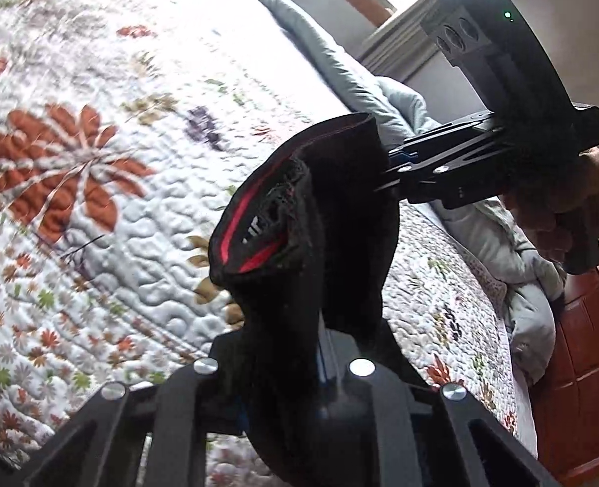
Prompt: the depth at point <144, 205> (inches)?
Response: The depth at point <144, 205> is 10.0 inches.

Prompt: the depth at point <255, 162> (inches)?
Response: The depth at point <255, 162> is 16.8 inches.

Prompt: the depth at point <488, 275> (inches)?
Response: The depth at point <488, 275> is 35.2 inches.

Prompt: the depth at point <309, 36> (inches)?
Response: The depth at point <309, 36> is 42.9 inches.

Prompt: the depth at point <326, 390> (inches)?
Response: The depth at point <326, 390> is 3.0 inches.

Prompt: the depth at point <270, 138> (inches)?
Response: The depth at point <270, 138> is 19.8 inches.

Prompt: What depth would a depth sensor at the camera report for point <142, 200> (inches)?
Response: In this image, the depth of point <142, 200> is roughly 10.1 inches.

